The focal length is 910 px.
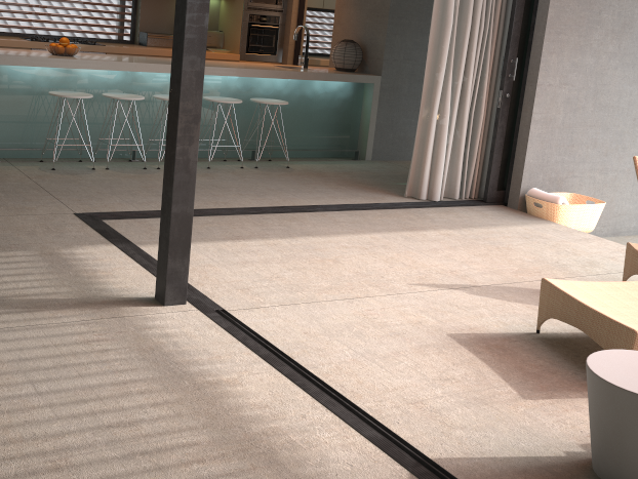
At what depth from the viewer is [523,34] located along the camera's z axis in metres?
7.79

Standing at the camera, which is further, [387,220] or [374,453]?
[387,220]

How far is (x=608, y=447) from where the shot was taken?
325 cm

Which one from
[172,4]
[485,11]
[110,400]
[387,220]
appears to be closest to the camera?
[110,400]

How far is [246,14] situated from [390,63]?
7.13ft

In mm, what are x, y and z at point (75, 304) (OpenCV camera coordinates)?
(-1193, 316, 4396)

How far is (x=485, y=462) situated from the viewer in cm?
335

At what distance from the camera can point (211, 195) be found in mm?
7156

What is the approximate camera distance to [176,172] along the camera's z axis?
4.35 metres

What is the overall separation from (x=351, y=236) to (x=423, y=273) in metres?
0.87

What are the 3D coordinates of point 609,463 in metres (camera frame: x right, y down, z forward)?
(1.01, 0.78, 3.27)

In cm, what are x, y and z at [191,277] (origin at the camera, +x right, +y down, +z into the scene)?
(-72, 21, 509)

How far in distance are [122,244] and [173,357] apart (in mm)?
1764

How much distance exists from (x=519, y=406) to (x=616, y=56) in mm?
5199

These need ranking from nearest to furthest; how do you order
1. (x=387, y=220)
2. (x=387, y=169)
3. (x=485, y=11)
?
(x=387, y=220), (x=485, y=11), (x=387, y=169)

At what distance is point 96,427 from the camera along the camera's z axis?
126 inches

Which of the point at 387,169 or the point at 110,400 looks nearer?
the point at 110,400

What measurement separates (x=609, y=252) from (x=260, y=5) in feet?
18.6

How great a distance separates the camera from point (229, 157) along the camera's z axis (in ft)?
29.3

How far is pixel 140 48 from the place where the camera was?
10075 millimetres

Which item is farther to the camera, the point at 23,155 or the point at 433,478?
the point at 23,155

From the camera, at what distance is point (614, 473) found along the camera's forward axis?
326cm

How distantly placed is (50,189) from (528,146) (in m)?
4.00
